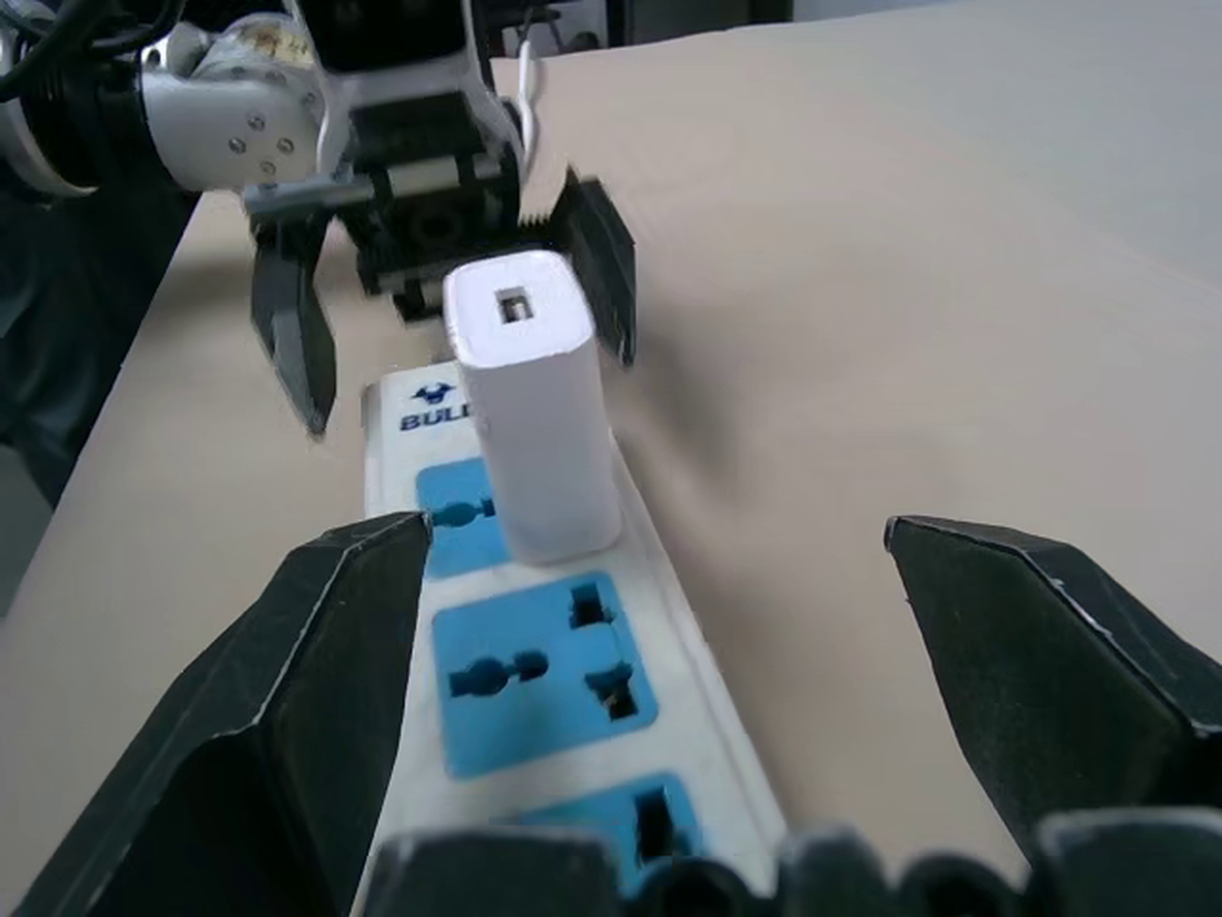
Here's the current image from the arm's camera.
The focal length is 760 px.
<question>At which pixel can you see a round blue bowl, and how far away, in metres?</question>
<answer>Not in view</answer>
<question>Find any blue sockets. Give the pixel, then the depth in metres.</question>
<answer>(539, 665), 0.136 m</answer>
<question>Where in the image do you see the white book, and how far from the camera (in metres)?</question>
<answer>Not in this picture</answer>
